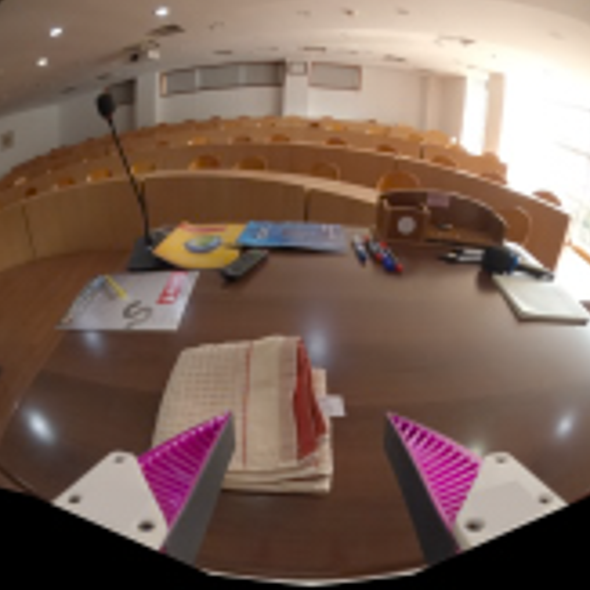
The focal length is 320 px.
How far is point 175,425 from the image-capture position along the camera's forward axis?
318mm

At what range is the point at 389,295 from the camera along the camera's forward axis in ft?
2.020

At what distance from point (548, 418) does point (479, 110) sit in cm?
700.3

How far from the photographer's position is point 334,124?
4870 mm

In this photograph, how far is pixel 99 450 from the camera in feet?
0.986

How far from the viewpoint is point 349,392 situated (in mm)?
405

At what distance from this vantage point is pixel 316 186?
2.102 meters

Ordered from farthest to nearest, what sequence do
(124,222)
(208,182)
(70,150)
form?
(70,150)
(124,222)
(208,182)

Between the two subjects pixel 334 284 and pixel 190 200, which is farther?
pixel 190 200

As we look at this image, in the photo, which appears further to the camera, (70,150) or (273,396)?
(70,150)

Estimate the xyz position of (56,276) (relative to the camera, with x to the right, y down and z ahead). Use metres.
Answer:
(-2.451, -0.193, 2.531)

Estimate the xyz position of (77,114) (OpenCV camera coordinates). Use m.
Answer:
(-5.434, -4.447, 5.312)

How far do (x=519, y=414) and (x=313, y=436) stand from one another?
30.7 centimetres

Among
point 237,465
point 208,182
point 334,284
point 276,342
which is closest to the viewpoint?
point 237,465

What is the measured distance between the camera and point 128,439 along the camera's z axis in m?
0.323

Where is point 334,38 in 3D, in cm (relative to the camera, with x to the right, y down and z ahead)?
(51.5, -376.1, 343.3)

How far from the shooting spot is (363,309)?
0.571m

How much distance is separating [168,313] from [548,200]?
3428 millimetres

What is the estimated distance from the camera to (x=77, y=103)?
5.147 m

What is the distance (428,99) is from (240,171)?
5.908 meters

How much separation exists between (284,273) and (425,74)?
24.797ft

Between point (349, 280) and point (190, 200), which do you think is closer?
point (349, 280)

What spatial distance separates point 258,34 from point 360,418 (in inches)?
187.07
